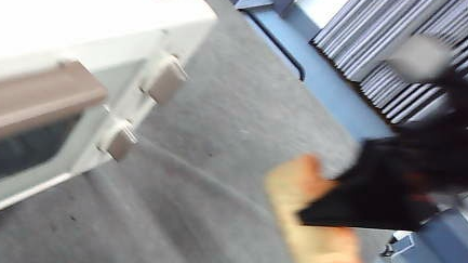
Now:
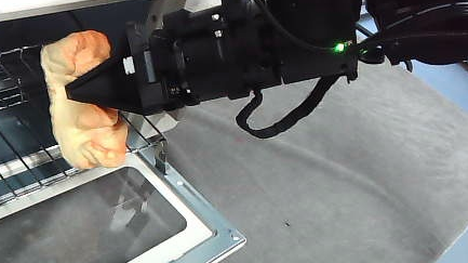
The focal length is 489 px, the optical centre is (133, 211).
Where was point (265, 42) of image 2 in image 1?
moved
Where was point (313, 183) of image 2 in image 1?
[239, 229]
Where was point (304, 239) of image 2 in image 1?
out of view
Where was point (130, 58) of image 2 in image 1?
moved
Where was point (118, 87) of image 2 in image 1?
moved
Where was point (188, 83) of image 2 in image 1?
moved
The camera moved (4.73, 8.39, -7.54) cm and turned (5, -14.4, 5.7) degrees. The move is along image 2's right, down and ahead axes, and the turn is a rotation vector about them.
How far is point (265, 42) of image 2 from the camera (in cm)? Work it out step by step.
Same point in image 1: it moved, so can't triangulate
Depth by eye ≈ 31.0 cm
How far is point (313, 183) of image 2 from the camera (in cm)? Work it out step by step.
Same point in image 1: (239, 229)
Lens distortion: small
With the camera's turn undone = (239, 229) rotated by (-5, 14.4, -5.7) degrees = (383, 258)
Parallax in y = 258 − 183 = 75 px
Pixels from centre = 258 − 211 = 47 px
Depth = (focal length × move down − pixels from centre × move ahead) ÷ parallax = (489 × 8.39 − 47 × (-7.54)) ÷ 75 = (4102.71 − (-354.38)) ÷ 75 = 4457.09 ÷ 75 = 59.4 cm
